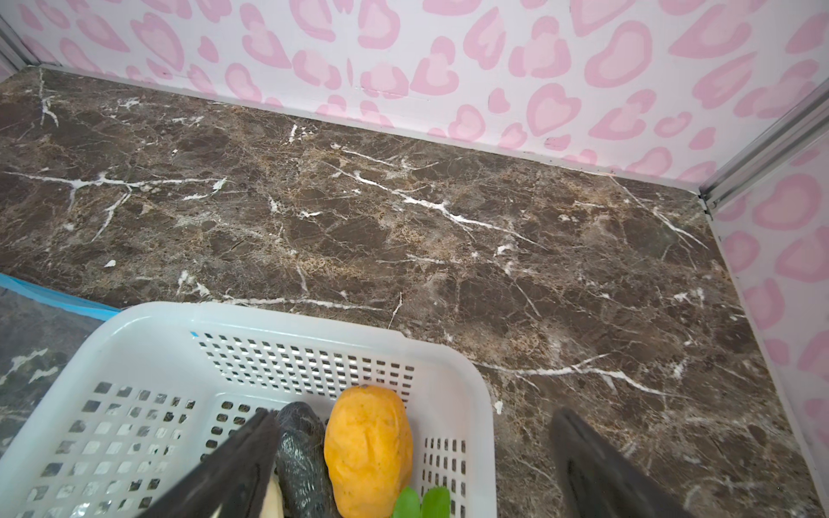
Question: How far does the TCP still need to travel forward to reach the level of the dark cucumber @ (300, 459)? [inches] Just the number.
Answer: 2.7

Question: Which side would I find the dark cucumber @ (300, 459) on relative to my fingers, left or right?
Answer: left

